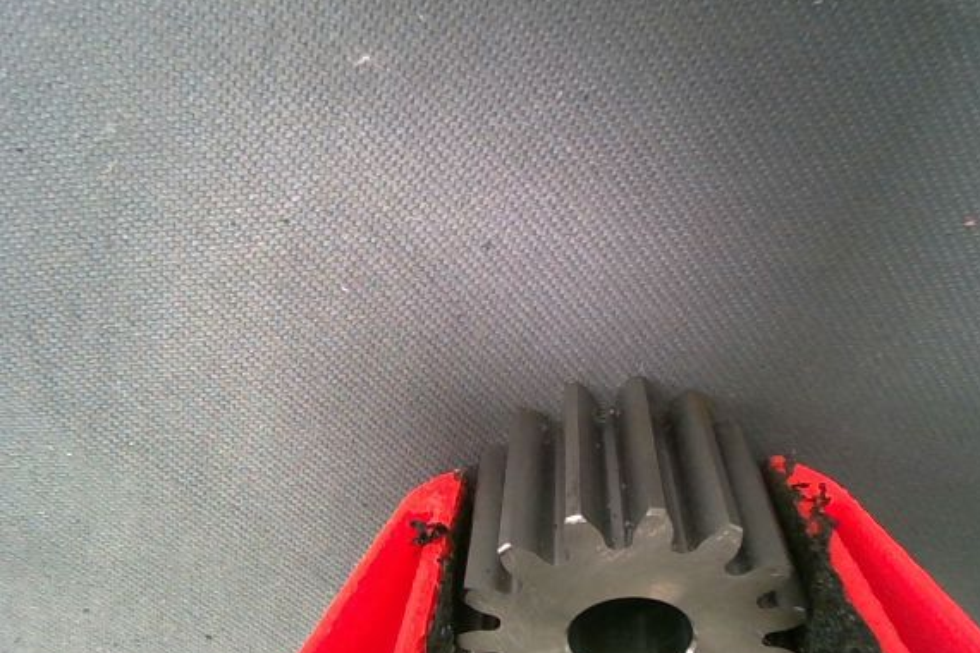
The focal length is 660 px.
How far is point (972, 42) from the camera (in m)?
0.069
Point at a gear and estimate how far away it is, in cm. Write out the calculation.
Location: (631, 583)
Endpoints: (471, 549), (789, 558)
Size in the image = sqrt((789 - 471)^2 + (558 - 549)^2) = 318 px
Actual size: about 3.6 cm
Depth = focal length * actual size / size in the image = 660 * 3.6 / 318 = 7.5 cm
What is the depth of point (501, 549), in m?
0.071
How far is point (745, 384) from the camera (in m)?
0.089
